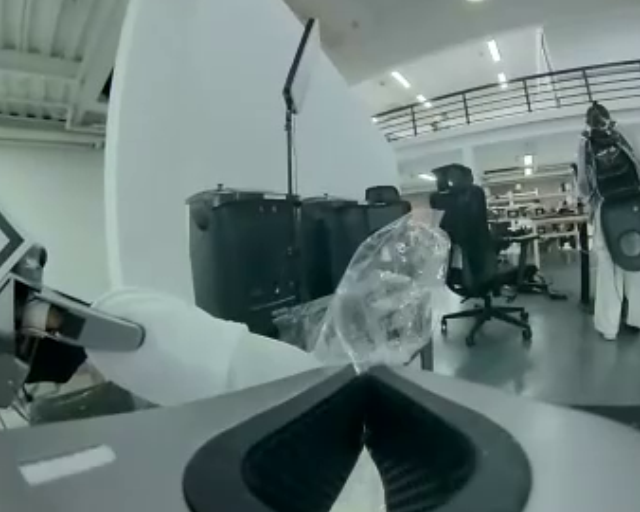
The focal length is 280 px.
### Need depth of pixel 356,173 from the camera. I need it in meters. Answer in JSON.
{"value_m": 3.291}

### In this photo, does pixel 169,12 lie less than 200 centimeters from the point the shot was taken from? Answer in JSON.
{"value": true}

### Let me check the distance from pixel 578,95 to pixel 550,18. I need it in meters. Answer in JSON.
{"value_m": 1.853}

